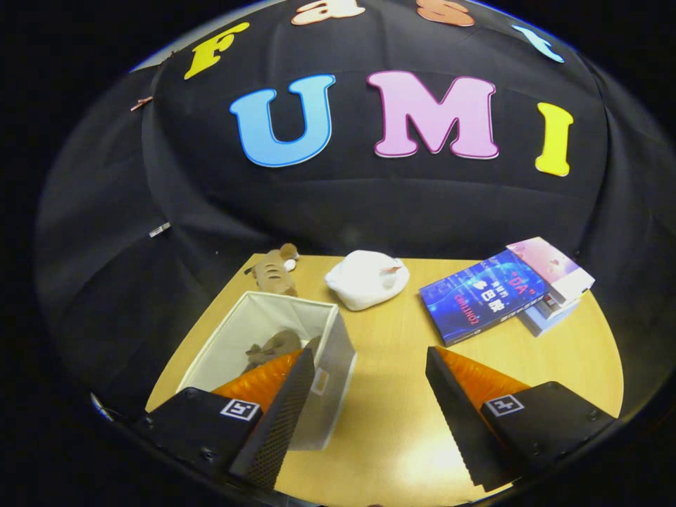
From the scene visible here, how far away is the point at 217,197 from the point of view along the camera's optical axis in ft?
2.636

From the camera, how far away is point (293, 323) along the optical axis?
1.357ft

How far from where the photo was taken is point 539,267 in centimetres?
40.1

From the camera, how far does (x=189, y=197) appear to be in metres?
0.813

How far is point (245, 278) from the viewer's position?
2.593 feet

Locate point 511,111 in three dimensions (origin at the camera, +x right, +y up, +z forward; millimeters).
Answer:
(467, 486, 390)

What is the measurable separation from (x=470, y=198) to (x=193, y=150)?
3.280 ft

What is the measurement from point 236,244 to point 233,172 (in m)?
0.366

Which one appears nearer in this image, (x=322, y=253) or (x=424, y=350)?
(x=424, y=350)

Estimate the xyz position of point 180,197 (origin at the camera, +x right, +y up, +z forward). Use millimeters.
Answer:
(-689, 278, 800)

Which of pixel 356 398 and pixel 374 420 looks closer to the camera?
pixel 374 420

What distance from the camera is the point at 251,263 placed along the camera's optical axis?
85.9 centimetres

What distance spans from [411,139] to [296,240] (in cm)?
54.9

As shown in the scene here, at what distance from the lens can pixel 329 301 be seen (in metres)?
0.586

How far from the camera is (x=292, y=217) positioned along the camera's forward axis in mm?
782

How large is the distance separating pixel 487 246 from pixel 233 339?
0.797 metres

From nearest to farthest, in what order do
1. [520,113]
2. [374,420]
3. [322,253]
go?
[374,420] < [520,113] < [322,253]

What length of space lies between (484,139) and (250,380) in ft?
2.416

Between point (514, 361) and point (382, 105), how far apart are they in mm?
766

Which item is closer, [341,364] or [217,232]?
[341,364]

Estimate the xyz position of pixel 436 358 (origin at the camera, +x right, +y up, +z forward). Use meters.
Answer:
(0.058, -0.073, 0.117)

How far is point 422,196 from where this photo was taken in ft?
2.066

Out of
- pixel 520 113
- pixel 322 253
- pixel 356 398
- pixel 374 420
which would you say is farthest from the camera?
pixel 322 253
